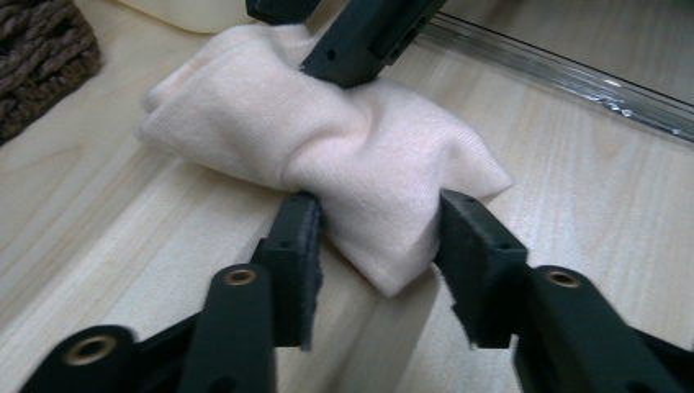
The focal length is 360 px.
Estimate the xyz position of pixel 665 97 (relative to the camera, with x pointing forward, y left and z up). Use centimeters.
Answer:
(14.8, -13.4, 4.2)

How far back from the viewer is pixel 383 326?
0.342 ft

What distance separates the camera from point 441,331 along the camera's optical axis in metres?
0.105

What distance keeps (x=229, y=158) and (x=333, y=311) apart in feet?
0.175

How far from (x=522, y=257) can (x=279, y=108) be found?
65mm

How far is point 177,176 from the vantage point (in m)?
0.120

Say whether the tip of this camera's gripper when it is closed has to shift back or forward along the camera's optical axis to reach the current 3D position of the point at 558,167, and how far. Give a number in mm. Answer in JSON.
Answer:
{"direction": "forward", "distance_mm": 19}

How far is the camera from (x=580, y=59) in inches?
6.24

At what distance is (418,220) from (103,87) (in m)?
0.127

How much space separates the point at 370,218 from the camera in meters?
0.094

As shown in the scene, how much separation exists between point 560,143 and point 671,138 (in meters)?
0.049

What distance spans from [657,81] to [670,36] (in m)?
0.034

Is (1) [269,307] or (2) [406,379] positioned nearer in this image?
(1) [269,307]

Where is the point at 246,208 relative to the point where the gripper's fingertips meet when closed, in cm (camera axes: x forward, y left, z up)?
(0.3, 4.3, 0.4)

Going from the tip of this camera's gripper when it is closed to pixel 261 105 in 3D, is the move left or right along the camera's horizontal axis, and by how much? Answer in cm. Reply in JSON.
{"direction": "left", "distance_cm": 3.1}

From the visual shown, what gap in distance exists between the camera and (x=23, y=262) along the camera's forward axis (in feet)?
0.340

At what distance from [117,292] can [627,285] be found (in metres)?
0.159

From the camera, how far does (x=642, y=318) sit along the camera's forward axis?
0.111 meters

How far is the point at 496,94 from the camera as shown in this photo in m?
0.146

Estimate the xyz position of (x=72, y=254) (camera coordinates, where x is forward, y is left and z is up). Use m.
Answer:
(0.106, 0.082, -0.017)

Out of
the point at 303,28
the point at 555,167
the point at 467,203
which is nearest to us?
the point at 467,203

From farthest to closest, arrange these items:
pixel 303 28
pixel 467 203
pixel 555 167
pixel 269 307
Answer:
1. pixel 555 167
2. pixel 303 28
3. pixel 467 203
4. pixel 269 307

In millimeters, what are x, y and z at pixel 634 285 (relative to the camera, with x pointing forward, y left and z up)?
(115, -94, -29)

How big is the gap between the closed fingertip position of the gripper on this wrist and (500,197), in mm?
47

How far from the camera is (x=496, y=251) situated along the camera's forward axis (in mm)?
65

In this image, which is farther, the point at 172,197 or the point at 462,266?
the point at 172,197

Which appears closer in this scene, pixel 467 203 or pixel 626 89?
pixel 467 203
